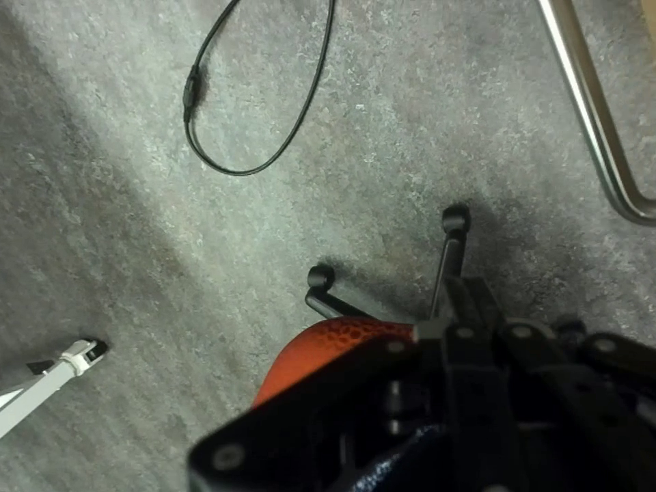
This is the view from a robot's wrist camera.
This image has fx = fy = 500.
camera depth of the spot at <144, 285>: 55.6 inches.
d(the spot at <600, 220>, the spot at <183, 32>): 35.0 inches.
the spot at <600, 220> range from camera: 34.8 inches.
